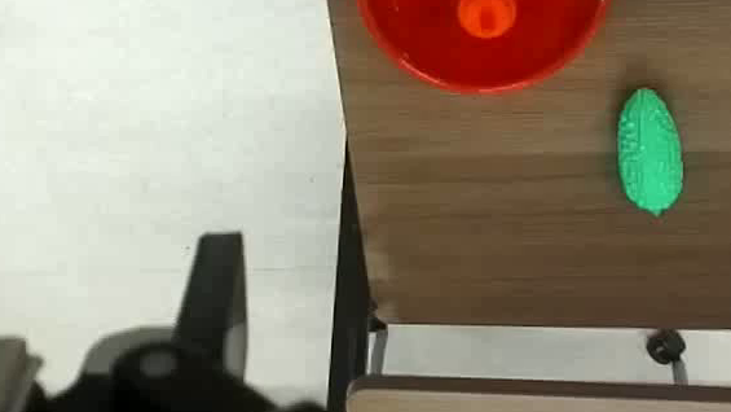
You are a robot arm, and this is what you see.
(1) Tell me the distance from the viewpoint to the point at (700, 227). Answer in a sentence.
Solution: The depth is 0.746 meters.
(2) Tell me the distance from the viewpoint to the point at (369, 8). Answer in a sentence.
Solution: The depth is 0.614 meters.
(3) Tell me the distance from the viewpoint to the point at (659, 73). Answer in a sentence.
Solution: The depth is 0.677 meters.
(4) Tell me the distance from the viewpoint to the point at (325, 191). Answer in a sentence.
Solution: The depth is 1.706 meters.
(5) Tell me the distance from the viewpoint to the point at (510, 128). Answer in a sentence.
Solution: The depth is 0.720 meters.
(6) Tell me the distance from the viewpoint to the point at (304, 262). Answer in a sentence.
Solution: The depth is 1.809 meters.
